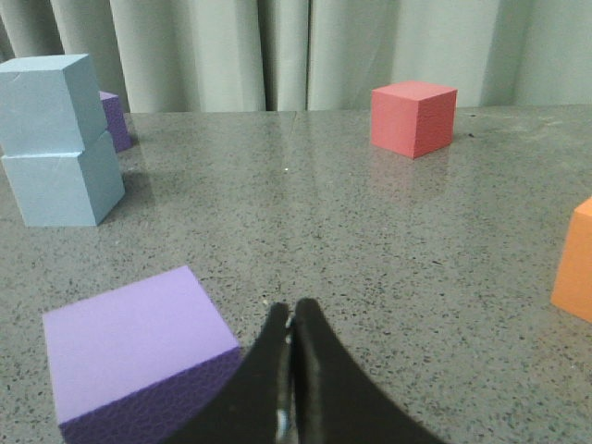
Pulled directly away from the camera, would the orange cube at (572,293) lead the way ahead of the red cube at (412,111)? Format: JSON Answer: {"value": "no"}
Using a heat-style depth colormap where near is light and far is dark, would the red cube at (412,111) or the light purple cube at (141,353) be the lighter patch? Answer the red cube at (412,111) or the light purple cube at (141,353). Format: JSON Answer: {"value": "the light purple cube"}
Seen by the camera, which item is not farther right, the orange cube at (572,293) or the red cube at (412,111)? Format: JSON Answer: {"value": "the red cube"}
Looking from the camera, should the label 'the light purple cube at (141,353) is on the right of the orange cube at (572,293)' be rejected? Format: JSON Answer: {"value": "yes"}
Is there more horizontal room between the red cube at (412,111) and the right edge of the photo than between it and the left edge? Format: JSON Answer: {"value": "no"}
